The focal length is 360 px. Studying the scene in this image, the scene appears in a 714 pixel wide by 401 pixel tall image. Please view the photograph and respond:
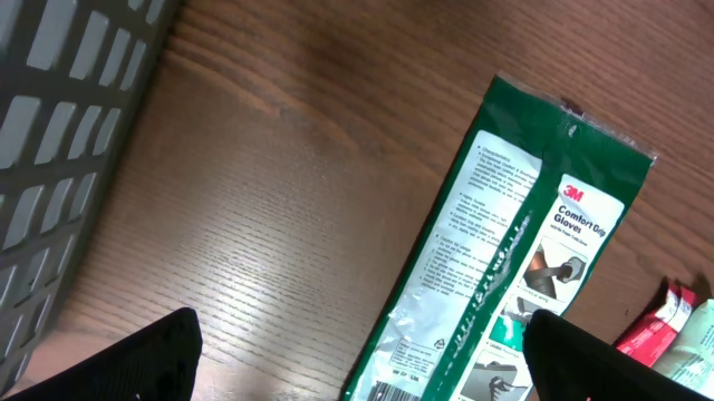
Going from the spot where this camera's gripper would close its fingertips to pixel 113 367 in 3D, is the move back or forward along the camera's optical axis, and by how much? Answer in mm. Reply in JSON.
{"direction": "back", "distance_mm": 30}

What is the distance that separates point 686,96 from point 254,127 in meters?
0.320

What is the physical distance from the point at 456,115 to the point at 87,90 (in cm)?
21.0

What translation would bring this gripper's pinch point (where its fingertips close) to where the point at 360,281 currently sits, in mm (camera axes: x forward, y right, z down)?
(167, 2, 24)

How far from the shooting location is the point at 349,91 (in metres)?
0.243

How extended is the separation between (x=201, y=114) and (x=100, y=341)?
0.171 meters

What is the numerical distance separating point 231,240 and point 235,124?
0.256 ft

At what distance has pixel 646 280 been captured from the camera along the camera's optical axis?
11.43 inches

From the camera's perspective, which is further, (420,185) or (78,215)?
(420,185)

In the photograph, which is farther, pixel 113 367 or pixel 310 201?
pixel 310 201

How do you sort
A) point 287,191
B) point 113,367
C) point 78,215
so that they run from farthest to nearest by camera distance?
point 287,191, point 78,215, point 113,367

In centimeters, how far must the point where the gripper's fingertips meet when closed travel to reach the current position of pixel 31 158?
13.5

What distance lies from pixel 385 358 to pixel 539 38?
25.3cm

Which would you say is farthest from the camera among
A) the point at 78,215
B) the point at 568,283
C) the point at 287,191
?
the point at 568,283

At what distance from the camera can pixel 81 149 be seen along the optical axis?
16.6cm

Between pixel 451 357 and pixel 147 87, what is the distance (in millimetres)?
277

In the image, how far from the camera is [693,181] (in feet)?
0.927

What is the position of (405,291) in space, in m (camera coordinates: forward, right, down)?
(0.258, 0.032, 0.064)

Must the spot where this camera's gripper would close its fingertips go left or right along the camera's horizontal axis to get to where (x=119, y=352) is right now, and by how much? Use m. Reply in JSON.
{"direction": "left", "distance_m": 0.045}

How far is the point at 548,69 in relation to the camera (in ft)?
0.841

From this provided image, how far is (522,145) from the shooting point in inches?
9.98

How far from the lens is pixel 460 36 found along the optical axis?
24.6 cm

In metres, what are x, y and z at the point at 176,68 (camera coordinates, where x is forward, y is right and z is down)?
(0.229, -0.116, -0.085)

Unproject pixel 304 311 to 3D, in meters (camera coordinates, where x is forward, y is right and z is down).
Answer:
(0.260, -0.040, 0.079)

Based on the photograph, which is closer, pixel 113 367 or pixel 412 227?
pixel 113 367

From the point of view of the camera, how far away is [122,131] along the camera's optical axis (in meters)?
0.212

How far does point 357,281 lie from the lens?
0.262 meters
